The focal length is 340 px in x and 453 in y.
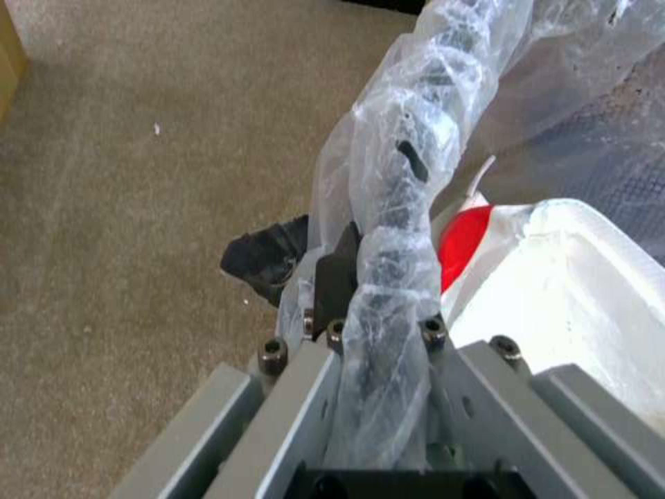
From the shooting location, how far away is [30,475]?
0.283 meters

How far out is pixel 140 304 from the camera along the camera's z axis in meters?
0.364

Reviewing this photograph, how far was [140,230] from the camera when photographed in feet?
1.323

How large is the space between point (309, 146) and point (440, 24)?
420 mm

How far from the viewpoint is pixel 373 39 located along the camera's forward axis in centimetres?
73.4

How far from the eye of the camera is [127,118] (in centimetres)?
47.9

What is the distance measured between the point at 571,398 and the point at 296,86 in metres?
0.588

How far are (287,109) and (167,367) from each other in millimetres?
357

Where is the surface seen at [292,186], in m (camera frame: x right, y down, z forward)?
(-0.054, -0.066, 0.487)

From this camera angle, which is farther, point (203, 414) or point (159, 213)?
point (159, 213)

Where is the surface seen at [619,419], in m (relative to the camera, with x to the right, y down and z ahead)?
(0.058, 0.026, 0.067)

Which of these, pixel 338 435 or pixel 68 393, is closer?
pixel 338 435

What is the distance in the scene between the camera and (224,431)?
0.236 feet

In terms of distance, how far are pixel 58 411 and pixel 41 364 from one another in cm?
4.2

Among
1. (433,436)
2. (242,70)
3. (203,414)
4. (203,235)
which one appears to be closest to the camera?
(203,414)

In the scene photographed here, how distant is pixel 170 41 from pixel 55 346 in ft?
1.376

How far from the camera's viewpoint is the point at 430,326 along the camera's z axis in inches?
3.94

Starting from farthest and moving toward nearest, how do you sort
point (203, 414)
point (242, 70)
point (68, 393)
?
point (242, 70) → point (68, 393) → point (203, 414)

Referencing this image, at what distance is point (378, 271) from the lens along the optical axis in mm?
103

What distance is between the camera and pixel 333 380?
0.293 ft

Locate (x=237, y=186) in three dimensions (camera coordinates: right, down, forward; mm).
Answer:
(-126, -63, 465)

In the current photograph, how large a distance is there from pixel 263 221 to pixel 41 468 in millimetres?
281

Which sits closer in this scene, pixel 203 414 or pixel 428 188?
pixel 203 414
